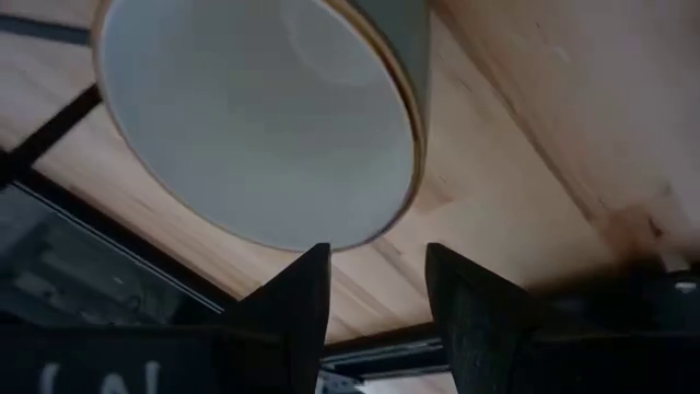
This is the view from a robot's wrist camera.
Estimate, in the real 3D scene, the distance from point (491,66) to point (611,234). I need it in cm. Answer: roughly 15 cm
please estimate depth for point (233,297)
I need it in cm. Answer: It's 44 cm away.
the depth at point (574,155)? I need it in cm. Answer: Roughly 20 cm from the viewpoint.
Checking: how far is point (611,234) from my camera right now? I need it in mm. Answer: Point (611,234) sits about 235 mm away.
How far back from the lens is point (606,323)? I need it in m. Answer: Approximately 0.25 m.
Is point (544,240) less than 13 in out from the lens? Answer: yep
